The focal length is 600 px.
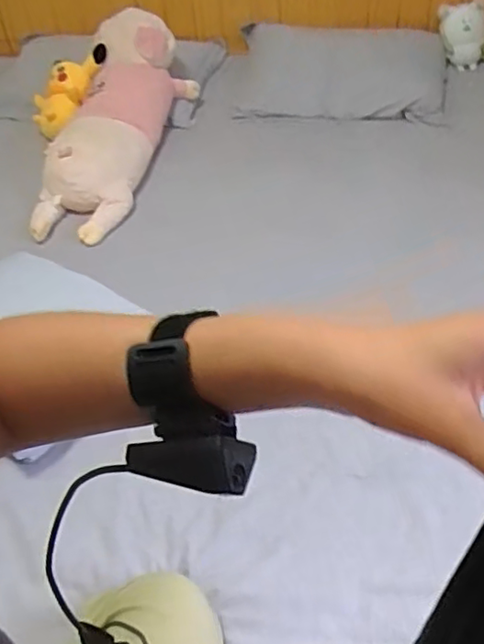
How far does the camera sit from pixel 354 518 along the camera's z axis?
0.930 metres

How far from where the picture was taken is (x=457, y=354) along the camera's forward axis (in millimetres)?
258

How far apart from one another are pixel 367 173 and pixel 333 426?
109.3 cm

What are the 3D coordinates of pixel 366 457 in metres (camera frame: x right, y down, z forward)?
(0.212, 0.231, 0.998)

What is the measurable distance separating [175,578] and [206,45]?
167.8 cm

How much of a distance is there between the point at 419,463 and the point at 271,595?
1.060 ft

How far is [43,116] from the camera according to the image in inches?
70.84

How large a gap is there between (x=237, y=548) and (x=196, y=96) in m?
1.433

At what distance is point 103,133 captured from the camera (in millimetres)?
1576

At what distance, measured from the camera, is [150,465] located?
0.332 metres

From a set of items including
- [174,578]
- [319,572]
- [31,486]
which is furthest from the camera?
[31,486]

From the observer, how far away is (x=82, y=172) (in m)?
1.497

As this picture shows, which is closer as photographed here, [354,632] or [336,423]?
[354,632]

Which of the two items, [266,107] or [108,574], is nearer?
[108,574]

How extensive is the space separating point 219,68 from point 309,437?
4.606ft

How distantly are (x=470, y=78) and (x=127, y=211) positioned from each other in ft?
3.978

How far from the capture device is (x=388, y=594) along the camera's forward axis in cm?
83.2

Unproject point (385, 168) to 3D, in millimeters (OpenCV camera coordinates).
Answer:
(441, -468, 1867)

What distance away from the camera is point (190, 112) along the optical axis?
1.870 m

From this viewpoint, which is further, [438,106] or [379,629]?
[438,106]

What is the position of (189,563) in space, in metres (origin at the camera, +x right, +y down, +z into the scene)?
(-0.079, 0.366, 0.888)

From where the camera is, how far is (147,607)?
689 millimetres

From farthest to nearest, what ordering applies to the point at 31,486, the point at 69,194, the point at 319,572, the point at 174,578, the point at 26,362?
the point at 69,194, the point at 31,486, the point at 319,572, the point at 174,578, the point at 26,362
